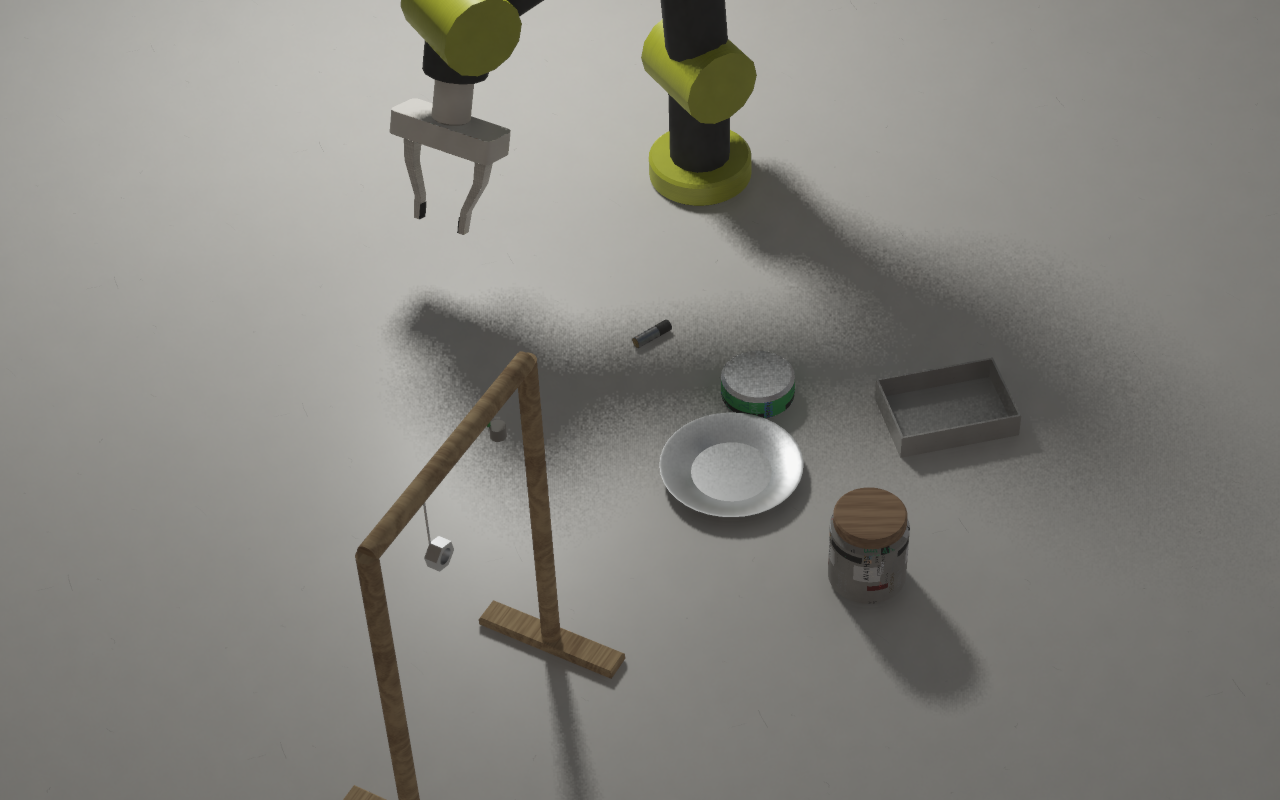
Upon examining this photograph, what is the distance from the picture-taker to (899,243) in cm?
285.1

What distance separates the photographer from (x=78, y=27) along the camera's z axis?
127.03 inches

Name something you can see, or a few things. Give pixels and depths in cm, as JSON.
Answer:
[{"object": "can", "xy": [758, 384], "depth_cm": 263.3}, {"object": "nut", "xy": [439, 553], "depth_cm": 206.6}]

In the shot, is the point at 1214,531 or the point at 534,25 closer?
the point at 1214,531

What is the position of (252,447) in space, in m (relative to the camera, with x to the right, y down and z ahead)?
(-0.443, 0.054, 2.636)

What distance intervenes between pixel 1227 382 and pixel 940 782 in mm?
671

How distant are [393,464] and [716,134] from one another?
0.61 meters

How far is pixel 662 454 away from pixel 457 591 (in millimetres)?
286

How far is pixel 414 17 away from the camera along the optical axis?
2.63 metres

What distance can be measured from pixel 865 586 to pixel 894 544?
6.1cm

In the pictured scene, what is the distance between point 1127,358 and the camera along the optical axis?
2.69m

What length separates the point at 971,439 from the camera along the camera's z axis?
2599 millimetres

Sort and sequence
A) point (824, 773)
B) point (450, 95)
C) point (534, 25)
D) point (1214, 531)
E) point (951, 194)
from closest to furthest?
point (824, 773) → point (1214, 531) → point (450, 95) → point (951, 194) → point (534, 25)

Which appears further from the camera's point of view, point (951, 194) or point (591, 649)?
point (951, 194)

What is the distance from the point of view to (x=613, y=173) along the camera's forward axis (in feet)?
9.72

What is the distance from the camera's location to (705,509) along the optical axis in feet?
8.29

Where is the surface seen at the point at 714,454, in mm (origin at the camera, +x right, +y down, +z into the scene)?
(84, 61, 2600)

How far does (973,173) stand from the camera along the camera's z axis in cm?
294.2
